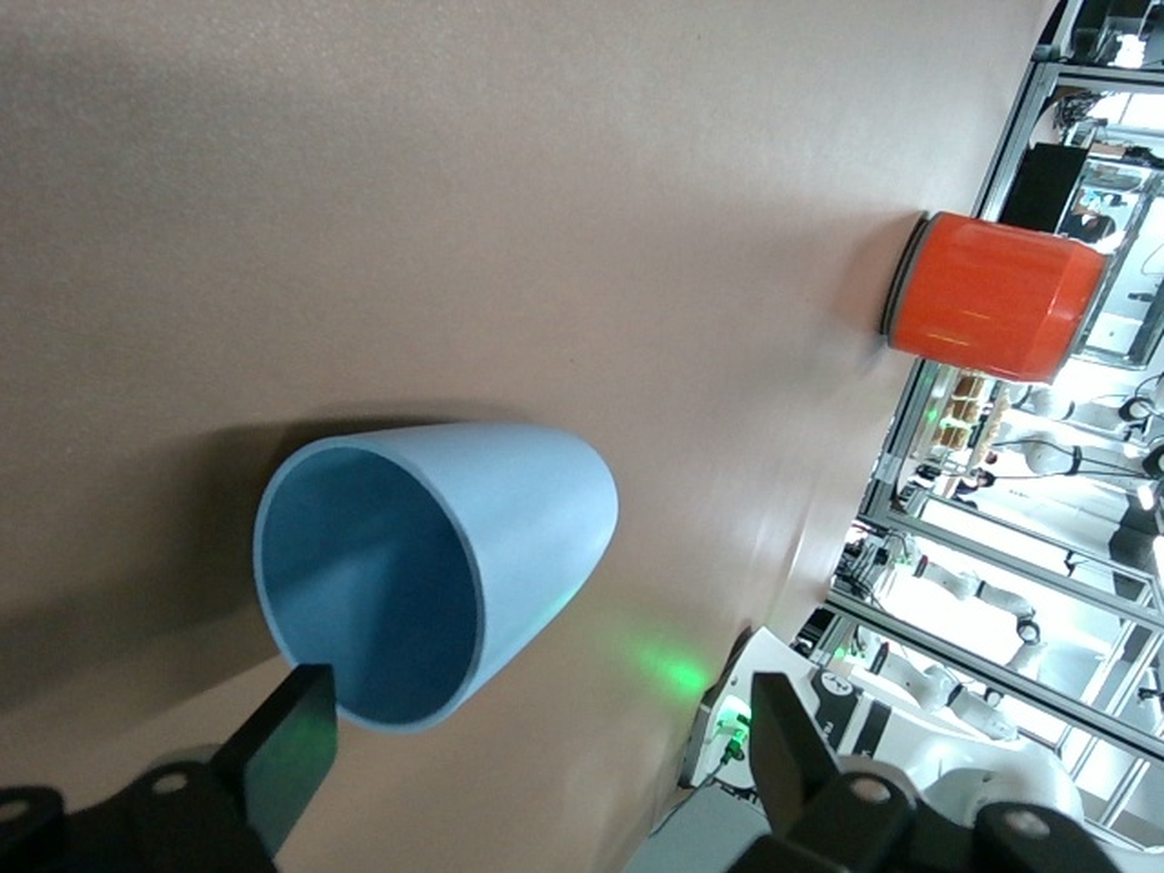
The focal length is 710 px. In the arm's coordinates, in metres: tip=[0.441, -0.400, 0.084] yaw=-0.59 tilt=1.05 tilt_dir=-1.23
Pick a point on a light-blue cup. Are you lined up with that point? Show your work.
Light-blue cup: pixel (419, 550)
Spot straight below the gripper: (479, 670)
Gap right in the picture ≈ 0.035 m, ignoring height (the point only appears left of the landing spot because of the viewpoint)
Gap up in the picture ≈ -0.021 m, ignoring height (the point only appears above the landing spot because of the viewpoint)
Picture right, in the arm's axes = (cos(yaw), sin(yaw)) = (cos(-0.59), sin(-0.59)) = (0.831, -0.556)
Picture up, in the arm's axes = (-sin(yaw), cos(yaw)) = (0.556, 0.831)
Move = gap right × picture right + gap up × picture up = 0.035 × (0.831, -0.556) + (-0.021) × (0.556, 0.831) = (0.017, -0.037) m
Target = tip + move = (0.441, -0.400) + (0.017, -0.037) = (0.458, -0.437) m
Length of the move = √(0.017² + (-0.037)²) = 0.041 m
Lined up (within 0.02 m)? 0.041 ≥ 0.02, so no
